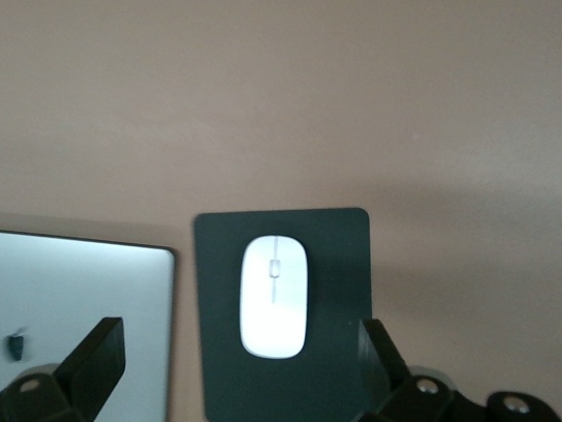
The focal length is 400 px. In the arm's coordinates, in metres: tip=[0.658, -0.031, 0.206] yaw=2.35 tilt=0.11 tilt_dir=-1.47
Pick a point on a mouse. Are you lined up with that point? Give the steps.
Mouse: at (274, 271)
Spot straight below the gripper: (274, 255)
Offset right in the image ≈ 0.001 m
Offset up in the image ≈ -0.013 m
Image right, in the arm's axes = (cos(yaw), sin(yaw)) = (cos(2.35), sin(2.35)) = (-0.703, 0.711)
Image up, in the arm's axes = (-sin(yaw), cos(yaw)) = (-0.711, -0.703)
Move = offset right × image right + offset up × image up = 0.001 × (-0.703, 0.711) + (-0.013) × (-0.711, -0.703) = (0.009, 0.010) m
Target = tip + move = (0.658, -0.031) + (0.009, 0.010) = (0.667, -0.021) m
Distance to move = √(0.009² + 0.010²) = 0.013 m
Lined up (within 0.02 m)? 0.013 < 0.02, so yes
